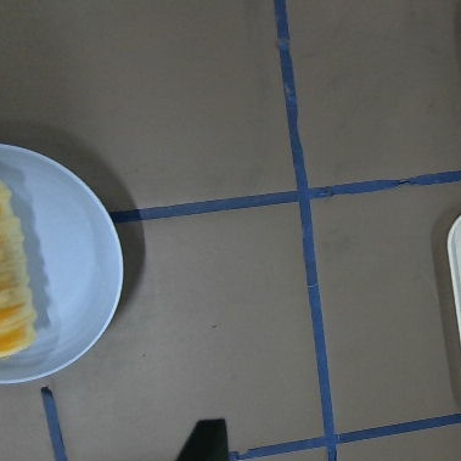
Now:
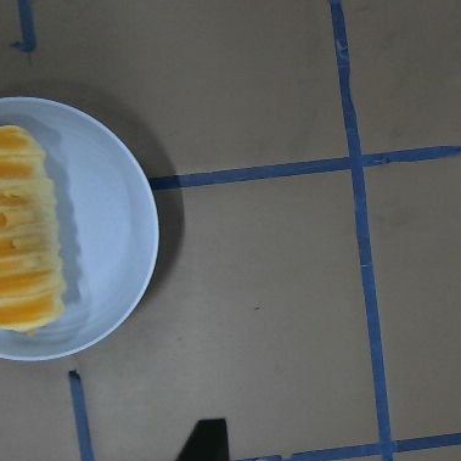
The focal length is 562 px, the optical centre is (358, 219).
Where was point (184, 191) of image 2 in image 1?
[144, 223]
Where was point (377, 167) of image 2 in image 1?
[322, 199]
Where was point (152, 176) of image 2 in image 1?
[114, 211]
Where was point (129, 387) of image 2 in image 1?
[99, 399]
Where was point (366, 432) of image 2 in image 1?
[313, 428]
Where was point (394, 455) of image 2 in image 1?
[337, 446]
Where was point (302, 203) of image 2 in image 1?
[254, 233]
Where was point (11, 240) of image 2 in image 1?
out of view
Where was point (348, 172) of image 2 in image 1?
[296, 204]
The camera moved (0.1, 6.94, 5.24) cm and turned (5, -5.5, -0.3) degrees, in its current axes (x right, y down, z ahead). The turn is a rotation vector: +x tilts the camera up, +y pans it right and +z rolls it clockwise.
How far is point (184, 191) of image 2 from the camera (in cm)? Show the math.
Same point in image 1: (144, 223)
Lens distortion: small
With the camera's turn undone = (144, 223) rotated by (-5, 5.5, 0.3) degrees = (203, 270)
Disparity in y = 270 - 191 = 79 px
Pixels from centre = 270 - 219 = 51 px
Depth = (focal length * move down - pixels from centre * move ahead) / disparity = (562 * 6.94 - 51 * 5.24) / 79 = (3900.28 - 267.24) / 79 = 3633.04 / 79 = 46.0 cm
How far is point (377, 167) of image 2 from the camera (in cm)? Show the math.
Same point in image 1: (322, 199)
Lens distortion: small
With the camera's turn undone = (322, 199) rotated by (-5, 5.5, 0.3) degrees = (376, 248)
Disparity in y = 248 - 167 = 81 px
Pixels from centre = 248 - 219 = 29 px
Depth = (focal length * move down - pixels from centre * move ahead) / disparity = (562 * 6.94 - 29 * 5.24) / 81 = (3900.28 - 151.96) / 81 = 3748.32 / 81 = 46.3 cm
